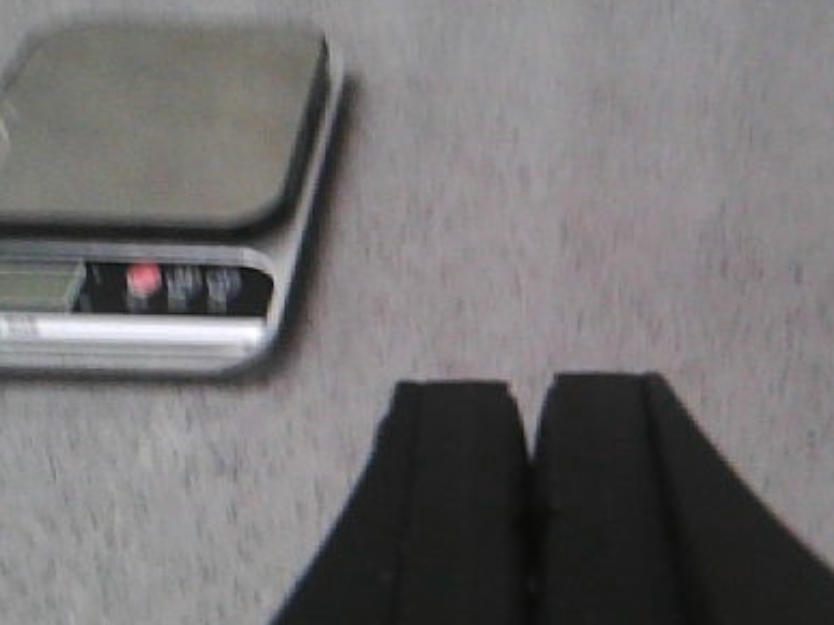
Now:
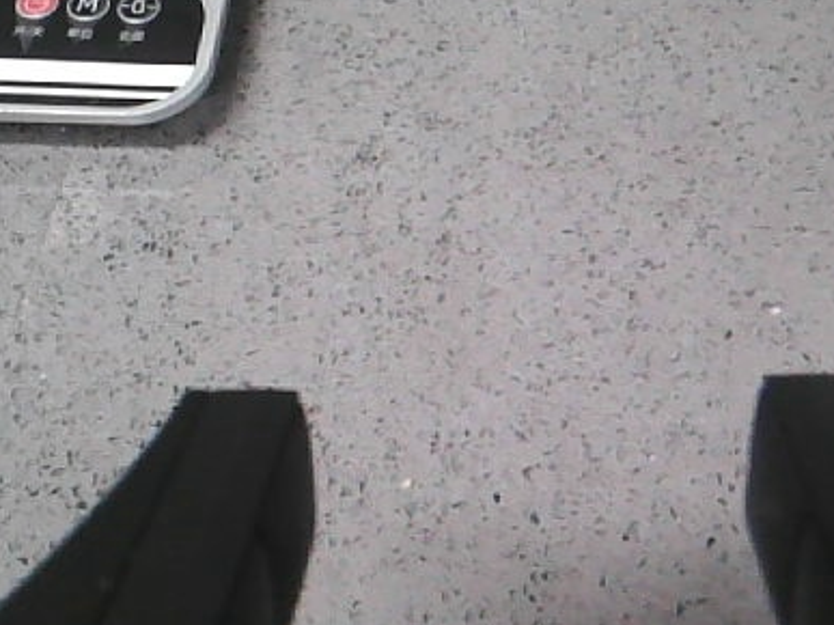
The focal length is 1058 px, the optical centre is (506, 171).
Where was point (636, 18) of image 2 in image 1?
[617, 289]
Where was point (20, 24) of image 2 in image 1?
[129, 293]
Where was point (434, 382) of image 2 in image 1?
hidden
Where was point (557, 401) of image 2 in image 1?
hidden
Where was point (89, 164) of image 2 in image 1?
[173, 406]
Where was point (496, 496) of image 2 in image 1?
out of view
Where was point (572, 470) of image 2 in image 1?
out of view
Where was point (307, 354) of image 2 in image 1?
hidden
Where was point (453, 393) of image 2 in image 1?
hidden
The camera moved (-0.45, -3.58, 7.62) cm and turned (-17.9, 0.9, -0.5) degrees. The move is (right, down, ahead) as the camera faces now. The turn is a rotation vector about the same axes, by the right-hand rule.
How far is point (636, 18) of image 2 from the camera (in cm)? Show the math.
In image 1: (617, 289)
Lens distortion: small
Without the rotation = (617, 289) rotated by (17.9, -0.9, 0.5) degrees = (602, -44)
Parallax in y = -44 - 18 = -62 px
Pixels from centre = -44 - 171 = -215 px
Depth = (focal length · move down - pixels from centre · move ahead) / parallax = (1058 · (-3.58) - (-215) · 7.62) / (-62) = (-3787.64 - (-1638.3)) / (-62) = -2149.34 / (-62) = 34.7 cm
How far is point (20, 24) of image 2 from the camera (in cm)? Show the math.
In image 1: (129, 293)
Lens distortion: small
Without the rotation = (129, 293) rotated by (17.9, -0.9, 0.5) degrees = (105, -45)
Parallax in x = 105 - 20 = 85 px
Pixels from centre = 105 - 506 = -401 px
Depth = (focal length · move right - pixels from centre · move ahead) / parallax = (1058 · (-0.45) - (-401) · 7.62) / 85 = (-476.1 - (-3055.62)) / 85 = 2579.52 / 85 = 30.3 cm
